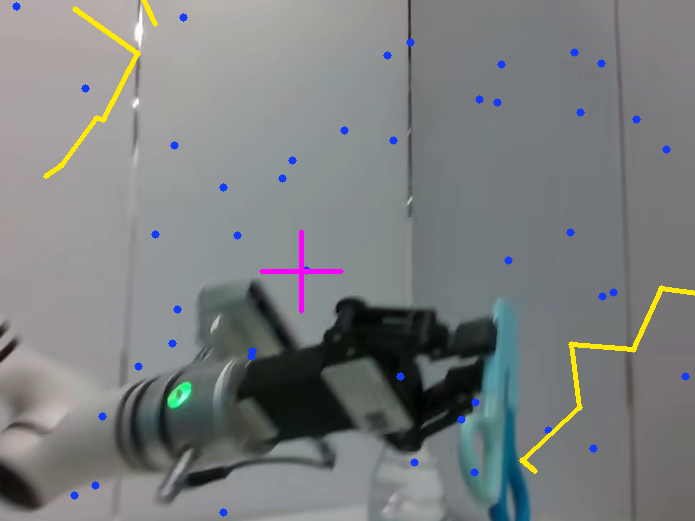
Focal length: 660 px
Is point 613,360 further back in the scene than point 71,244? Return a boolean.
False
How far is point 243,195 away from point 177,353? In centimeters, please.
22.5 cm.
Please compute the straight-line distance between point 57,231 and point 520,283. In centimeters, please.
55.1 cm.
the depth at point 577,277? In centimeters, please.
68.9 cm.
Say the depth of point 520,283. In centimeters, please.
76.8 cm.
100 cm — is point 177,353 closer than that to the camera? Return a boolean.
True
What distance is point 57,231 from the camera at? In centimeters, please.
79.0 cm.
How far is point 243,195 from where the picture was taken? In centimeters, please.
89.2 cm.
